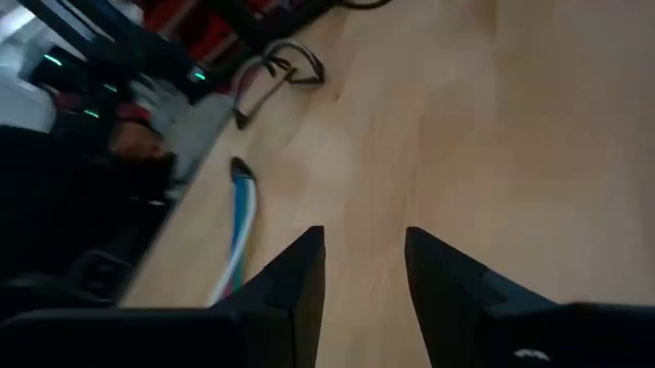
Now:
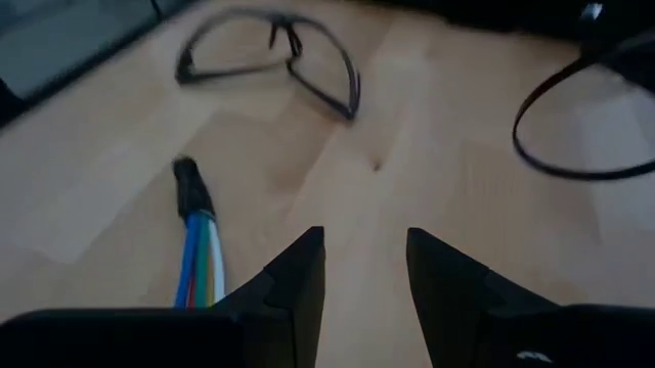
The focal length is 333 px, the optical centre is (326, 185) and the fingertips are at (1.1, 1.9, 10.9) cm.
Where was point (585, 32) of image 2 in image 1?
out of view
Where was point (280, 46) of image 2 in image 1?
[281, 71]
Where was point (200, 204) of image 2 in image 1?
[243, 173]
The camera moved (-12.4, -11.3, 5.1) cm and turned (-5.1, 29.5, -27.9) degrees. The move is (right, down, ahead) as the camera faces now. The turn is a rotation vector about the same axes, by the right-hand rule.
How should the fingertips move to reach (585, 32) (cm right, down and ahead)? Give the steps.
Same point in image 1: out of view, so can't triangulate
Depth ≈ 13.9 cm
Right of the camera ≈ 11.0 cm
Down from the camera ≈ -6.5 cm
Offset = (right, down, depth) - fingertips = (11.0, -6.5, 13.9) - (1.1, 1.9, 10.9) = (9.9, -8.4, 3.0) cm
If I closed now, would that point be between the fingertips? no
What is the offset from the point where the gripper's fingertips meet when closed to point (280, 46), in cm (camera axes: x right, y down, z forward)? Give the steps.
Same point in image 1: (281, 71)
Lens distortion: small
Without the rotation = (281, 71) rotated by (5.1, -29.5, 27.9) degrees = (165, -44)
Shift in x = 165 - 280 = -115 px
Pixels from centre = 165 - 326 = -161 px
Depth = (focal length × move right - pixels from centre × move ahead) / shift = (333 × (-12.4) - (-161) × 5.1) / (-115) = (-4129.2 - (-821.1)) / (-115) = -3308.1 / (-115) = 28.8 cm
Right of the camera = (x - centre x) × depth / focal length = (280 - 326) × 28.8 / 333 = -4.0 cm
Down from the camera = (y - centre y) × depth / focal length = (46 - 185) × 28.8 / 333 = -12.0 cm
Offset = (right, down, depth) - fingertips = (-4.0, -12.0, 28.8) - (1.1, 1.9, 10.9) = (-5.1, -13.9, 17.9) cm
If I closed now, would that point be between the fingertips? no
